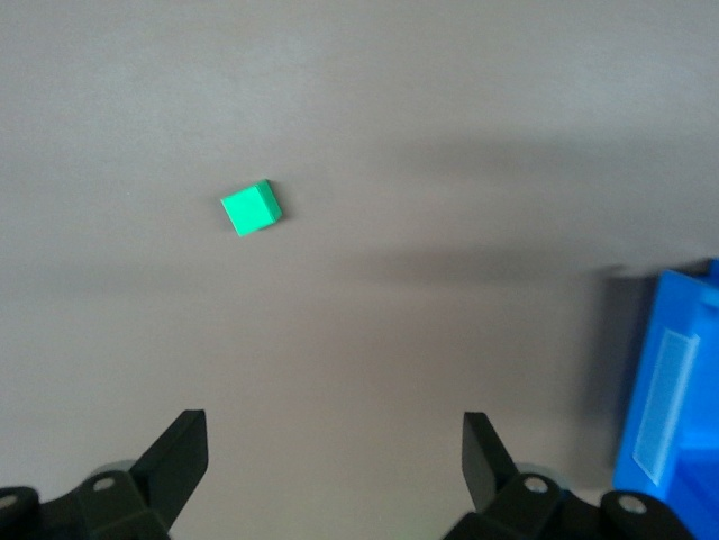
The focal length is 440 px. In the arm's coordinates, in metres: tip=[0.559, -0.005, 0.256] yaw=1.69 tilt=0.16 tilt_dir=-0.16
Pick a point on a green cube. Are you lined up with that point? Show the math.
Green cube: pixel (253, 208)
Spot straight below the gripper: (363, 274)
Gap right in the image ≈ -0.088 m
Gap up in the image ≈ 0.068 m
Image right, in the arm's axes = (cos(yaw), sin(yaw)) = (cos(1.69), sin(1.69)) = (-0.119, 0.993)
Image up, in the arm's axes = (-sin(yaw), cos(yaw)) = (-0.993, -0.119)
Move = gap right × image right + gap up × image up = -0.088 × (-0.119, 0.993) + 0.068 × (-0.993, -0.119) = (-0.057, -0.095) m
Goal = tip + move = (0.559, -0.005) + (-0.057, -0.095) = (0.502, -0.100) m
Length of the move = √((-0.057)² + (-0.095)²) = 0.111 m
Lined up (within 0.02 m)? 0.111 ≥ 0.02, so no
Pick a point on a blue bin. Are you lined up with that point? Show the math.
Blue bin: pixel (667, 460)
Spot straight below the gripper: (363, 274)
Gap right in the image ≈ 0.275 m
Gap up in the image ≈ -0.163 m
Image right, in the arm's axes = (cos(yaw), sin(yaw)) = (cos(1.69), sin(1.69)) = (-0.119, 0.993)
Image up, in the arm's axes = (-sin(yaw), cos(yaw)) = (-0.993, -0.119)
Move = gap right × image right + gap up × image up = 0.275 × (-0.119, 0.993) + (-0.163) × (-0.993, -0.119) = (0.129, 0.292) m
Goal = tip + move = (0.559, -0.005) + (0.129, 0.292) = (0.688, 0.287) m
Length of the move = √(0.129² + 0.292²) = 0.319 m
Lined up (within 0.02 m)? 0.319 ≥ 0.02, so no
